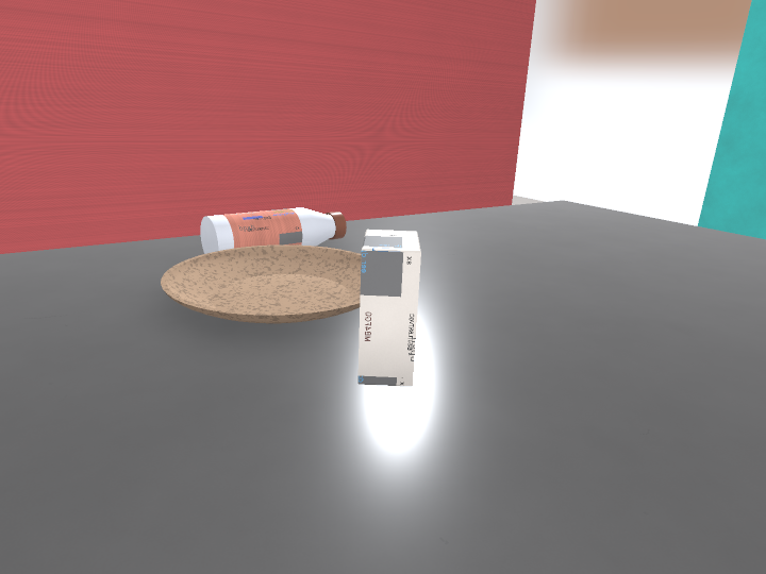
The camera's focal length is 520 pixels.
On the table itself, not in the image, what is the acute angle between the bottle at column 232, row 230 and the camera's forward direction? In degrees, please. 51
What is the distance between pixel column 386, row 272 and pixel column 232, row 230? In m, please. 0.258
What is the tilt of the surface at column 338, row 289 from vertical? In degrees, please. 89
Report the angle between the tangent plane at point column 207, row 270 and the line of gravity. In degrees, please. 60
